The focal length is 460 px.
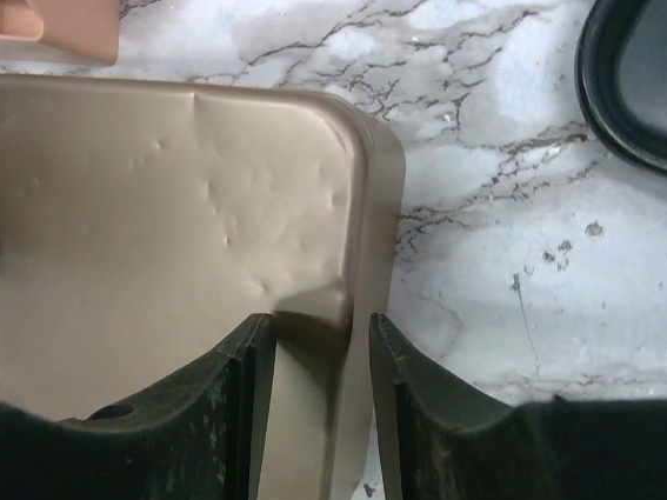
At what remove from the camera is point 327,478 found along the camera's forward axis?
15.4cm

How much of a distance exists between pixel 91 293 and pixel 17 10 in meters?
0.193

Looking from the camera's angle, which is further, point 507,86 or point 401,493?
point 507,86

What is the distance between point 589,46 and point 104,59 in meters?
0.222

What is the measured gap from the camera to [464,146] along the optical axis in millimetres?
189

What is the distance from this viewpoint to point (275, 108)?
0.140m

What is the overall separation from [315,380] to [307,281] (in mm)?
32

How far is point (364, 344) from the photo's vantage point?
0.165m

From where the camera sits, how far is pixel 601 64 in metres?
0.153

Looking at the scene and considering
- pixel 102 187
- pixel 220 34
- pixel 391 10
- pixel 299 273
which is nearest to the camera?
pixel 299 273

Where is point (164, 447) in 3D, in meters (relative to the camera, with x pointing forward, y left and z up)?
(0.056, 0.021, -0.025)

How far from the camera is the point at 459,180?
191 mm

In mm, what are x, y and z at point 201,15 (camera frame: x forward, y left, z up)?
(224, 63, 112)

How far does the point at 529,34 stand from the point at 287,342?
147mm

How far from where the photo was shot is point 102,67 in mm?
248

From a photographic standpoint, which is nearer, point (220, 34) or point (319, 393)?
point (319, 393)

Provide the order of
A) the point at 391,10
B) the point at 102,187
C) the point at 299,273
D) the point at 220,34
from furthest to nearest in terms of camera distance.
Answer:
the point at 220,34 → the point at 391,10 → the point at 102,187 → the point at 299,273

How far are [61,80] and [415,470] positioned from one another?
17.8 cm

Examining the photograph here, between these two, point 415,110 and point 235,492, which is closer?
point 235,492

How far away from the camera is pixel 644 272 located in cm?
17.1

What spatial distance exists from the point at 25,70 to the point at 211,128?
0.194m

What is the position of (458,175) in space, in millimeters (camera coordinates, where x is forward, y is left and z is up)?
(191, -52, 31)

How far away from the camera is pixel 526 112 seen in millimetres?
180
